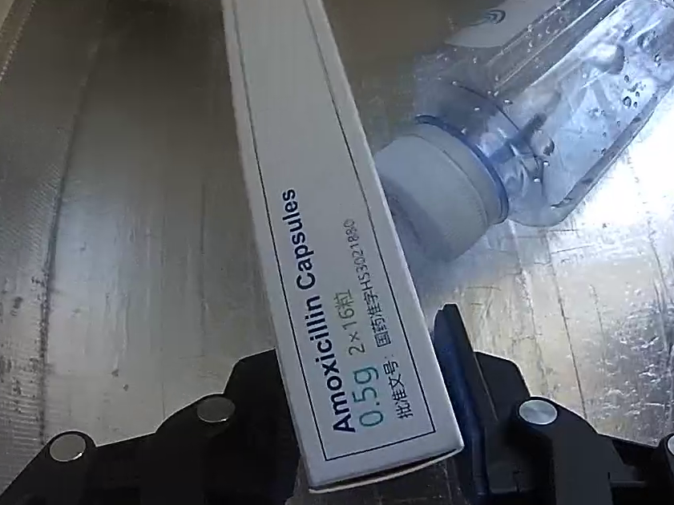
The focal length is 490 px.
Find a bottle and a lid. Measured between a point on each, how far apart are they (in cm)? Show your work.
Bottle: at (529, 102), depth ≈ 10.6 cm
Lid: at (435, 178), depth ≈ 10.3 cm
Difference across the image ≈ 2.8 cm
Depth difference = 10.6 - 10.3 = 0.3 cm
Distance = √(difference across the image² + depth difference²) = √(2.8² + 0.3²) = 2.8 cm
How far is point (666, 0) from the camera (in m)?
0.121
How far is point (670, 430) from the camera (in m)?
0.112
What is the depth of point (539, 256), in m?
0.139
